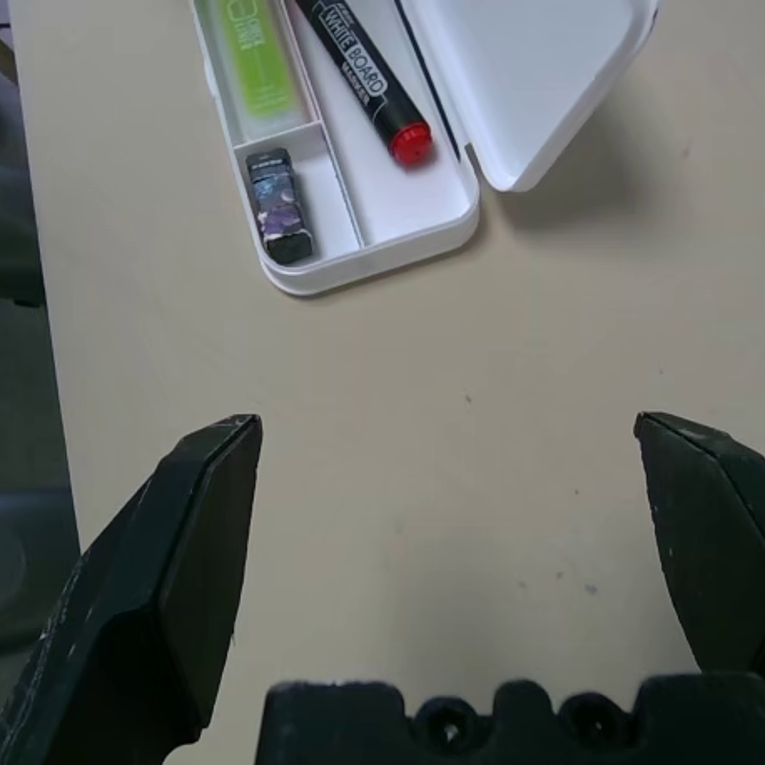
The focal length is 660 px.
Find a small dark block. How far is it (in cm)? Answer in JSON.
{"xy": [278, 206], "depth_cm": 24.6}
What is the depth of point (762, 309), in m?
0.237
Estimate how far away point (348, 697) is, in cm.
6.3
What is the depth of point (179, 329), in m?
0.249
